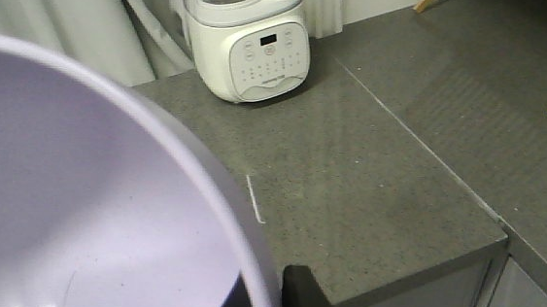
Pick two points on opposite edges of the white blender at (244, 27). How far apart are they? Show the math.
True size ≈ 20.8 cm
Edges: (190, 36), (303, 18)
Apparent size = √((303 - 190)² + (36 - 18)²) = 114 px
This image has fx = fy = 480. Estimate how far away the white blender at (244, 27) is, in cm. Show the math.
Distance = focal length × true size / apparent size = 480 × 20.8 / 114 = 87.6 cm
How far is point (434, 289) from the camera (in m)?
0.68
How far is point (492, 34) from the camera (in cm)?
99.9
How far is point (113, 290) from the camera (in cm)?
16.3
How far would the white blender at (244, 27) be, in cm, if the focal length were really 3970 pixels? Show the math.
Distance = focal length × true size / apparent size = 3970 × 20.8 / 114 = 724.4 cm
